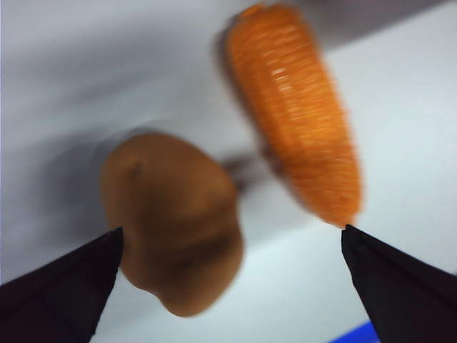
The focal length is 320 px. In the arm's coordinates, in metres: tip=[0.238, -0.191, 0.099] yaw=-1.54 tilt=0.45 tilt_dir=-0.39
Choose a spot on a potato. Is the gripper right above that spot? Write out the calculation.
Potato: pixel (175, 229)
Where the gripper would land: (222, 229)
Gap right in the picture ≈ -0.023 m
Gap up in the picture ≈ 0.002 m
Picture right, in the arm's axes = (cos(yaw), sin(yaw)) = (cos(-1.54), sin(-1.54)) = (0.031, -1.000)
Picture up, in the arm's axes = (-sin(yaw), cos(yaw)) = (1.000, 0.031)
Move = gap right * picture right + gap up * picture up = -0.023 * (0.031, -1.000) + 0.002 * (1.000, 0.031) = (0.001, 0.023) m
Goal = tip + move = (0.238, -0.191) + (0.001, 0.023) = (0.239, -0.168) m
Length of the move = sqrt(0.001^2 + 0.023^2) = 0.023 m
Lined up (within 0.02 m)? 0.023 >= 0.02, so no
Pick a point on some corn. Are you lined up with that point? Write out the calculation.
Corn: pixel (296, 115)
Where the gripper would land: (222, 229)
Gap right in the picture ≈ 0.042 m
Gap up in the picture ≈ 0.059 m
Picture right, in the arm's axes = (cos(yaw), sin(yaw)) = (cos(-1.54), sin(-1.54)) = (0.031, -1.000)
Picture up, in the arm's axes = (-sin(yaw), cos(yaw)) = (1.000, 0.031)
Move = gap right * picture right + gap up * picture up = 0.042 * (0.031, -1.000) + 0.059 * (1.000, 0.031) = (0.060, -0.040) m
Goal = tip + move = (0.238, -0.191) + (0.060, -0.040) = (0.298, -0.231) m
Length of the move = sqrt(0.060^2 + (-0.040)^2) = 0.072 m
Lined up (within 0.02 m)? 0.072 >= 0.02, so no
